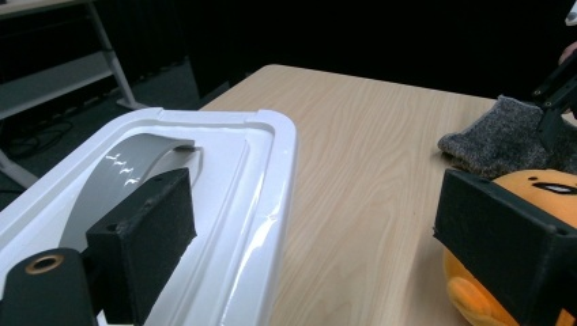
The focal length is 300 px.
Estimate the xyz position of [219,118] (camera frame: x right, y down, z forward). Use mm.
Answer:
(-58, -38, 251)

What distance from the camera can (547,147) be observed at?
287mm

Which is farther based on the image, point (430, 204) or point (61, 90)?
point (61, 90)

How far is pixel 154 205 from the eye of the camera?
0.237 ft

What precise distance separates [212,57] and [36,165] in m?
1.108

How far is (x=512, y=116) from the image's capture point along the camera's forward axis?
41.8 cm

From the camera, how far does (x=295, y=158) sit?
0.213m

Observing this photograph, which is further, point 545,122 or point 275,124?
point 545,122

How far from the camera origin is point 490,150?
361 mm

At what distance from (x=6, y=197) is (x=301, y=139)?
163.1 centimetres

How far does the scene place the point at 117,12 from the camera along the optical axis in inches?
81.53

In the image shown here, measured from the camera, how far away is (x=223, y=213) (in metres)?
0.169

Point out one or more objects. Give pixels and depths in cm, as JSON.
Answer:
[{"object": "cloth", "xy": [491, 139], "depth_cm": 38.4}]

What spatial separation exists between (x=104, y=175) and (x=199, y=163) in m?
0.066

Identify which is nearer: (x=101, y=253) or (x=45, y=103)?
(x=101, y=253)

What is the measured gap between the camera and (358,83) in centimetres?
59.1

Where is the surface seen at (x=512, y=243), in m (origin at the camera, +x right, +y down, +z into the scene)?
(0.054, 0.019, 0.070)
